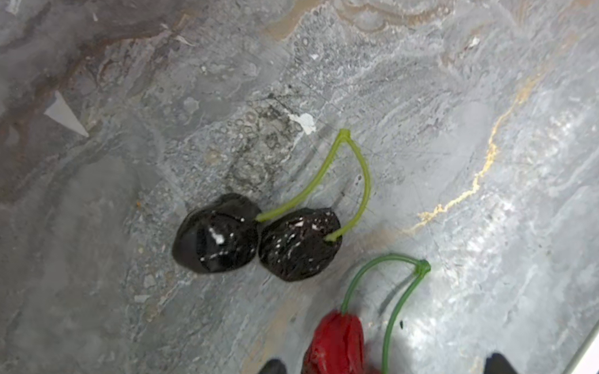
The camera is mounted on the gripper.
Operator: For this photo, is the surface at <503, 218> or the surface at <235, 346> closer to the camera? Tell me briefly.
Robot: Should be the surface at <503, 218>.
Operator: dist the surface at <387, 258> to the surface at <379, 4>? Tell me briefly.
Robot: Roughly 9.5 cm in a straight line.
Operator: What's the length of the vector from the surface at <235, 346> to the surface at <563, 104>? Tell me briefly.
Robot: My estimate is 16.3 cm.
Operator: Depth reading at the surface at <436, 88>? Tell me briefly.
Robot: Roughly 14.7 cm from the viewpoint.
